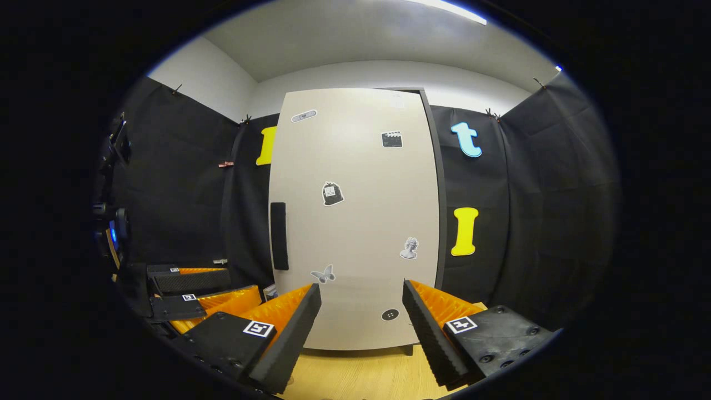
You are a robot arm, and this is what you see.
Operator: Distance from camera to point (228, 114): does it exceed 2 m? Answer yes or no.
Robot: no
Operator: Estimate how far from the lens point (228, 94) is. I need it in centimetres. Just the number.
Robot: 94
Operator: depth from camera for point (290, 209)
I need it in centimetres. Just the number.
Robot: 36
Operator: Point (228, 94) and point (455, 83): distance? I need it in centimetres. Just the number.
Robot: 198
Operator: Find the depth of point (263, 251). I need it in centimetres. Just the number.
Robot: 88
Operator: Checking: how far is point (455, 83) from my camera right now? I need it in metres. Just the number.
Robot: 1.03
